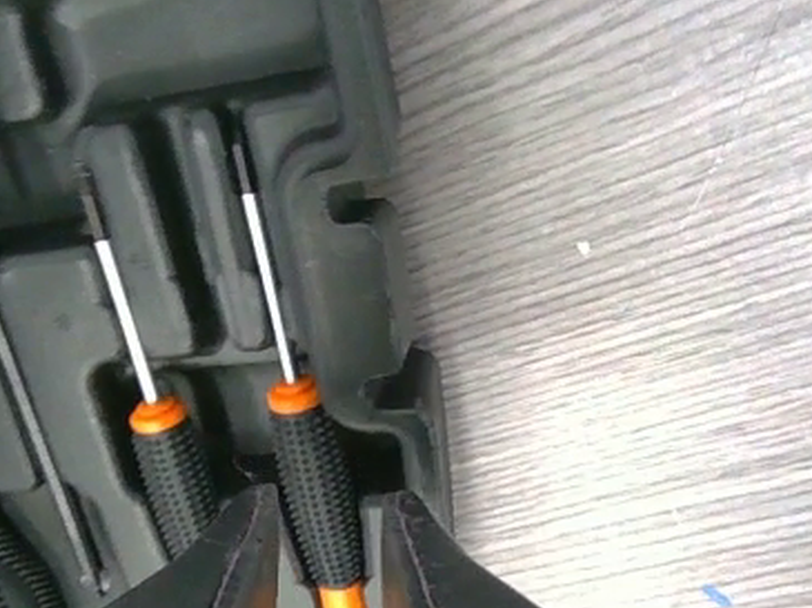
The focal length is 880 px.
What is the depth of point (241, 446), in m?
0.19
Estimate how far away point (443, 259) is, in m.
0.17
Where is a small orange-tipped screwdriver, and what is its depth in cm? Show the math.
Pixel: (314, 471)
Opposite edges: (277, 453), (340, 439)
Span in pixels = √((340 − 277)² + (453 − 439)²) = 65 px
True span ≈ 1.2 cm
Depth = focal length × true span ÷ span in pixels = 880 × 1.2 ÷ 65 = 16.2 cm
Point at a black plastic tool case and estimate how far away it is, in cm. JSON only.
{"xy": [145, 1], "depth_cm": 15.2}
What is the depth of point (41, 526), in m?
0.20
